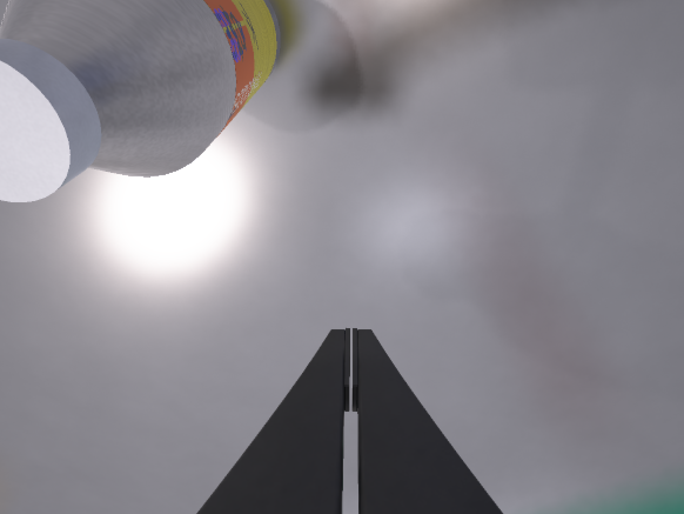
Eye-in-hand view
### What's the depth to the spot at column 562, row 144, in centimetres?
Approx. 27.0 centimetres

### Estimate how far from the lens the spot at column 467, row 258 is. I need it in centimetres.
Approx. 31.5 centimetres

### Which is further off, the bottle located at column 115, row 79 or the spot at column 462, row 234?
The spot at column 462, row 234

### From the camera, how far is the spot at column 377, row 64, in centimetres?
Approx. 24.9 centimetres

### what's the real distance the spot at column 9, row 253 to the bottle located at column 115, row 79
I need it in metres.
Approx. 0.286 metres

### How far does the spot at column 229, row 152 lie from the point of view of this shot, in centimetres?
Approx. 27.8 centimetres

